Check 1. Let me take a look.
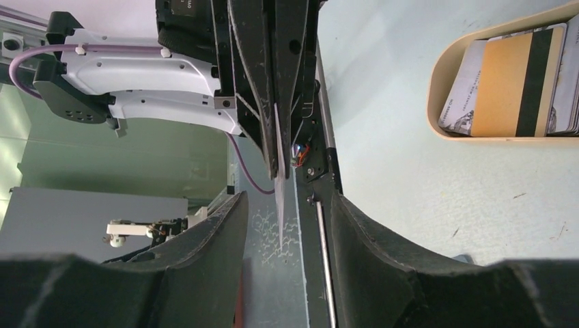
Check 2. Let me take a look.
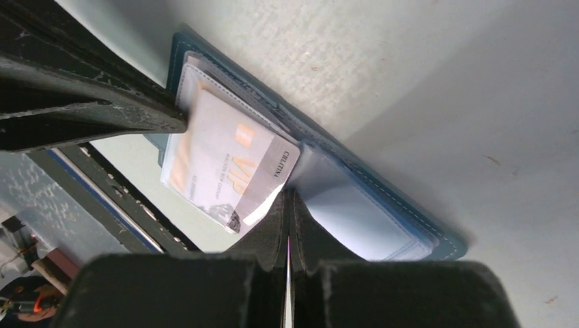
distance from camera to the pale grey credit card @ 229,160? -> About 5.9 inches.
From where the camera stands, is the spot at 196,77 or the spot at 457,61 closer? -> It's the spot at 457,61.
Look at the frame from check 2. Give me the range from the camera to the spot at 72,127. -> Close to 5.4 inches.
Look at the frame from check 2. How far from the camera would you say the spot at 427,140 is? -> I'd estimate 4.2 inches.
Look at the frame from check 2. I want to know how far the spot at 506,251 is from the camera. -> 4.6 inches.
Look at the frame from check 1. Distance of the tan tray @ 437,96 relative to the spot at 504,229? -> Straight line: 5.6 inches.
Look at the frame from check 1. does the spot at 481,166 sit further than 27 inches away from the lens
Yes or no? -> no
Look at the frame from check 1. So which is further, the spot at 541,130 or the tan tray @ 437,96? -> The tan tray @ 437,96, I'd say.
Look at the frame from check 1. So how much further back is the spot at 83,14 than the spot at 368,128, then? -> The spot at 83,14 is 7.9 inches farther back.
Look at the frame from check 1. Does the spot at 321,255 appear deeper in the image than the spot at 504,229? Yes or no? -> yes
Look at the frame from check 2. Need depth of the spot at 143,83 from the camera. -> 5.1 inches or so.
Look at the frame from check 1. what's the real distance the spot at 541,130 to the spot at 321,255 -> Best guess: 14.1 inches.
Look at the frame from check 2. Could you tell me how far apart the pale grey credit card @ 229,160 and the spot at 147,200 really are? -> The distance is about 5.7 inches.
